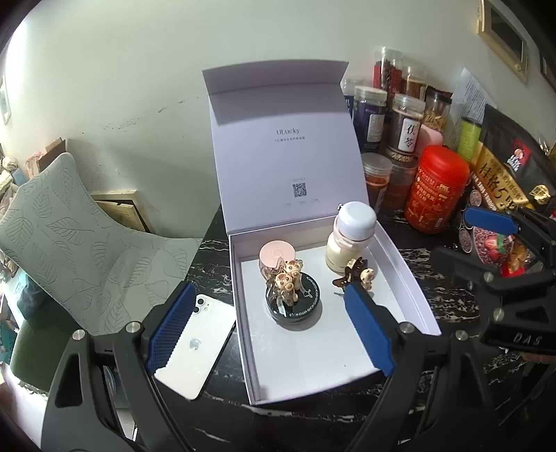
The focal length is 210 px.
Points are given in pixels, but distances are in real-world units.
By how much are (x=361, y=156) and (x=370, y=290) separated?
0.214 metres

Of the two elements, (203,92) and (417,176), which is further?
(203,92)

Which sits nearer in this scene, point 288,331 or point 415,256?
point 288,331

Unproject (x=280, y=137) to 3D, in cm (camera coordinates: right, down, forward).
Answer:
(1.4, -12.6, 29.8)

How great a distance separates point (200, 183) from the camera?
2.029 feet

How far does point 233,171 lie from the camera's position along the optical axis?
295 mm

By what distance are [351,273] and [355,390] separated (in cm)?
15.4

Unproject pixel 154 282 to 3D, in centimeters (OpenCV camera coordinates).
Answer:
(-39.9, 20.4, 62.8)

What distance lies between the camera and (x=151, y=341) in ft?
0.201

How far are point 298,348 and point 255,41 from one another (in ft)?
1.786

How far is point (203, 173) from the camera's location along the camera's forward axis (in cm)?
59.3

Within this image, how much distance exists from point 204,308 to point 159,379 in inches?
4.95

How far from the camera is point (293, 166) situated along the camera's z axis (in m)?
0.301

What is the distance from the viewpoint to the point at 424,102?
0.838 ft

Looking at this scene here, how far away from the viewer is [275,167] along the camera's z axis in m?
0.299

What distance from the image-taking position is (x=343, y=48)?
11.98 inches

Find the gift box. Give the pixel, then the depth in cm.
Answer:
(410, 278), 22.9 cm

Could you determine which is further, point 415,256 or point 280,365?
point 415,256
